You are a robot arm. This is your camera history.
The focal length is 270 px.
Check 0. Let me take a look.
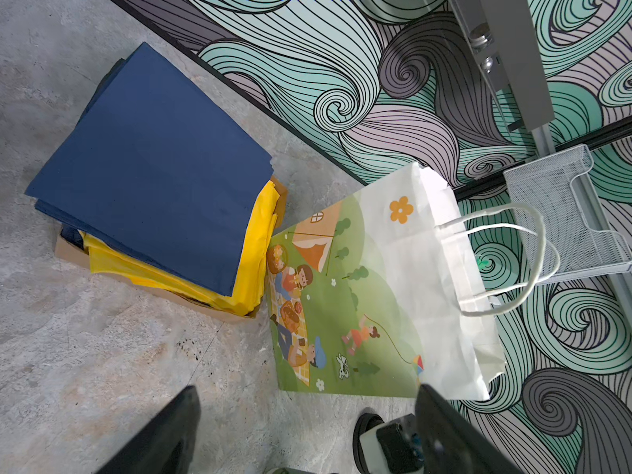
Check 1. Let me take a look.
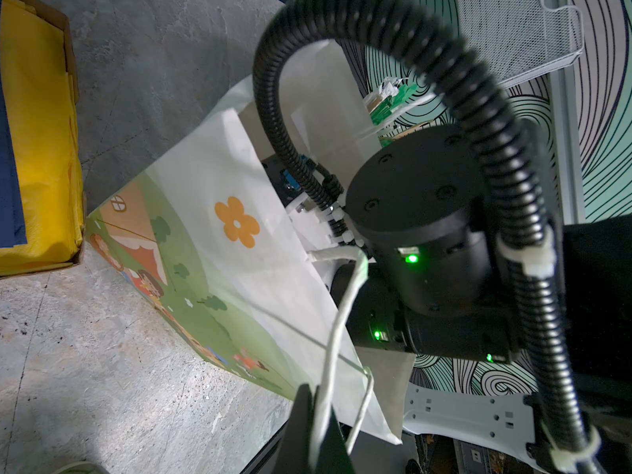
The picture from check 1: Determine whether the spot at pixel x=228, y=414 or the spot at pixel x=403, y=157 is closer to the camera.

The spot at pixel x=403, y=157.

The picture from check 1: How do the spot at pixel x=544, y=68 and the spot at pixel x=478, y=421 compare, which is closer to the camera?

The spot at pixel x=478, y=421.

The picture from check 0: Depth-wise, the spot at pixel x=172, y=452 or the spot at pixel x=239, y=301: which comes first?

The spot at pixel x=172, y=452.

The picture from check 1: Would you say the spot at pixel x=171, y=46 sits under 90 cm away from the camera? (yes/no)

Yes.

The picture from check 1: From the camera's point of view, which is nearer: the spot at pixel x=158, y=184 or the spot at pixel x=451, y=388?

The spot at pixel x=158, y=184.

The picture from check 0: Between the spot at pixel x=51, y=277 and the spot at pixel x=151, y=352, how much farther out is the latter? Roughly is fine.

4 cm.

